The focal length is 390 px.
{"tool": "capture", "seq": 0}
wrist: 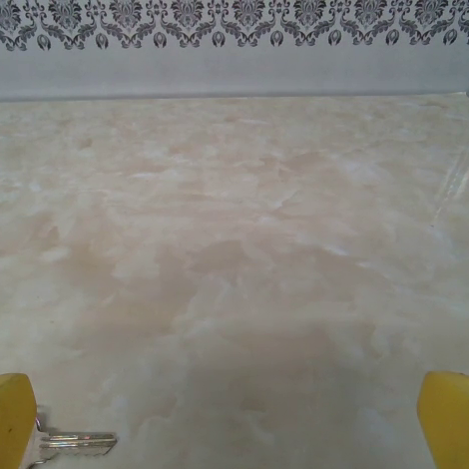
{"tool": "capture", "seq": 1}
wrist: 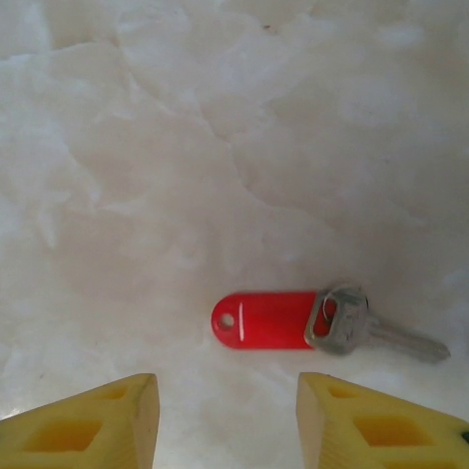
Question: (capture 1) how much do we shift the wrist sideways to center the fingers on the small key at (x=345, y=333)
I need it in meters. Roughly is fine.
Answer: 0.05 right

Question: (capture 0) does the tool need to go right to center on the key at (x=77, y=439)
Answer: no

